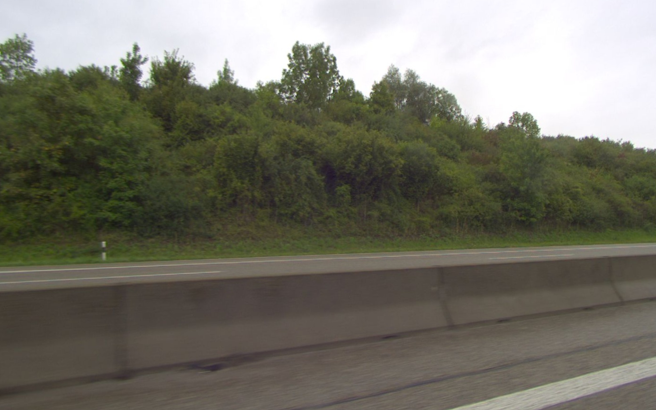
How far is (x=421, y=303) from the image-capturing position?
6088mm

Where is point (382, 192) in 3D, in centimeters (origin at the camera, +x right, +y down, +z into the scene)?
(427, -94, 3651)

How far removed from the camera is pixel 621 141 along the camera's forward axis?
77.8 meters

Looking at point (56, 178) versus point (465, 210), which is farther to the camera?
point (465, 210)

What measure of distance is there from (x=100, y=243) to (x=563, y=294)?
23.3 meters

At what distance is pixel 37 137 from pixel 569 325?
27.0 metres

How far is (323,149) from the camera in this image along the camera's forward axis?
3458 centimetres

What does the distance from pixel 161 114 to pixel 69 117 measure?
42.0ft

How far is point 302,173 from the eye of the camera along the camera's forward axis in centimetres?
3142

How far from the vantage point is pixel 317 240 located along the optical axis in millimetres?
30010

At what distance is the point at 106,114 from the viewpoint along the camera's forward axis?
87.8 feet

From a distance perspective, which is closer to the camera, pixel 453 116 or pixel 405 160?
pixel 405 160

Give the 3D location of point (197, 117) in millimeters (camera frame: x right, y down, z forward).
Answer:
(-10187, -6596, 36318)

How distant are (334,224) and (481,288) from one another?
2538 cm

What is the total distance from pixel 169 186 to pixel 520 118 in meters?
65.0

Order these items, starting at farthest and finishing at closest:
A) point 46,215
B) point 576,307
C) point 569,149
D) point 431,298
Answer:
point 569,149, point 46,215, point 576,307, point 431,298

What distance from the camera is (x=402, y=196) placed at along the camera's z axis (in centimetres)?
3803

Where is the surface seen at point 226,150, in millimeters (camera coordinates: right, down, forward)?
(-6607, -3391, 30235)

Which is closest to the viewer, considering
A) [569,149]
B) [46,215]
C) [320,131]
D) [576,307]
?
[576,307]

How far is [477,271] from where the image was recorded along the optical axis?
670 cm

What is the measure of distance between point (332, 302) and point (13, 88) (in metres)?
41.6

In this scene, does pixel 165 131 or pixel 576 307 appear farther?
pixel 165 131

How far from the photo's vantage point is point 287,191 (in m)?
31.6
